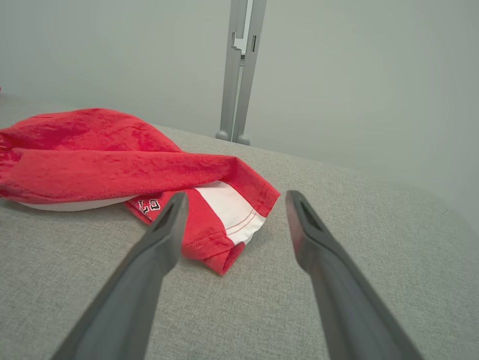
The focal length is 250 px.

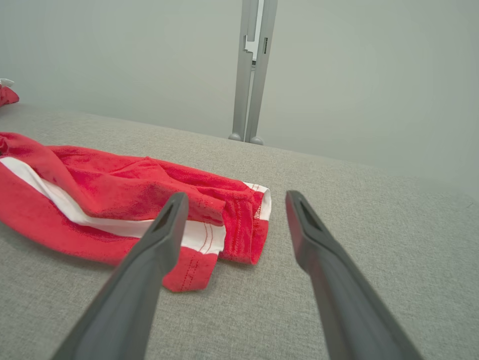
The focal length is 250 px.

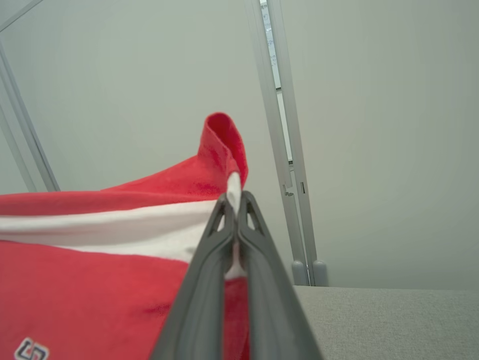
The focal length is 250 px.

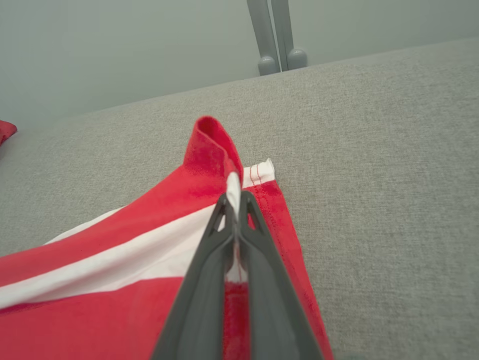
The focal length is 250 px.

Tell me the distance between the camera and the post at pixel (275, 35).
The post at pixel (275, 35) sits about 518 mm away.

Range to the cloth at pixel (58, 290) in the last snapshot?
The cloth at pixel (58, 290) in the last snapshot sits about 167 mm away.

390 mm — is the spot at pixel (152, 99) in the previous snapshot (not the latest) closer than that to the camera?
nope

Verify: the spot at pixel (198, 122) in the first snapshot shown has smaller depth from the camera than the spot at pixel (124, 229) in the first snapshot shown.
nope

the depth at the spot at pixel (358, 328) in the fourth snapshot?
Estimated at 124 mm.

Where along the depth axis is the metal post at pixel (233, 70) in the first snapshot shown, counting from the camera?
I'd estimate 646 mm.

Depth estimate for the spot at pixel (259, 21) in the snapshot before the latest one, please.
Somewhere near 622 mm.

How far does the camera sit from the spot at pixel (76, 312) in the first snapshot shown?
Maybe 182 mm.

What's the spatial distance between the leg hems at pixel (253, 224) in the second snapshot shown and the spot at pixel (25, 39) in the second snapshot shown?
Just about 959 mm.

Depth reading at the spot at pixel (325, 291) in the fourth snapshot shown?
It's 137 mm away.

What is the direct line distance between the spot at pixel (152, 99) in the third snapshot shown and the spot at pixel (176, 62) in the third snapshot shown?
Looks like 140 mm.

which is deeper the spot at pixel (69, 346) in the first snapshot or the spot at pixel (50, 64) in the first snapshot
I think the spot at pixel (50, 64) in the first snapshot.

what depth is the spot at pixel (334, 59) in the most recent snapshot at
539 mm or so.

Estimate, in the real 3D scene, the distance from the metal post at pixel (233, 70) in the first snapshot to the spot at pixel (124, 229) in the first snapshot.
That's roughly 533 mm.

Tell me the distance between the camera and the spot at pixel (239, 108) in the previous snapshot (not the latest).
705 mm or so.

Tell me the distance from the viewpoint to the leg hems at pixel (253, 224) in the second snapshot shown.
Somewhere near 232 mm.

